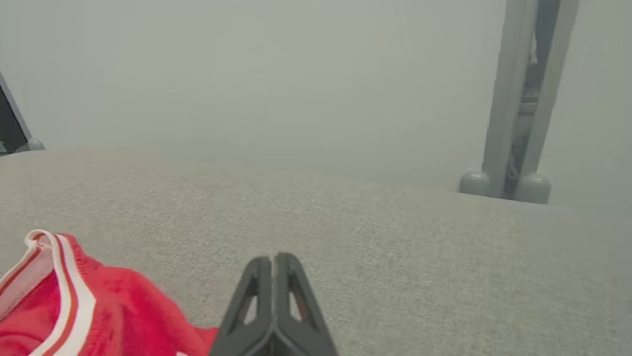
In this image, the depth of the spot at (130, 97) is roughly 78.2 centimetres.
The camera depth at the spot at (548, 326) is 22.5 centimetres.
The distance between the lens and the spot at (426, 298) is 24.5 centimetres.
In this image, the depth of the spot at (403, 296) is roughly 24.7 centimetres.
Checking the spot at (209, 57) against the spot at (34, 318), the one with less depth is the spot at (34, 318).
Looking through the camera, the spot at (580, 33) is about 52.5 centimetres away.
In the real scene, the spot at (403, 296) and the spot at (580, 33) are separated by 43.6 centimetres, point to point.
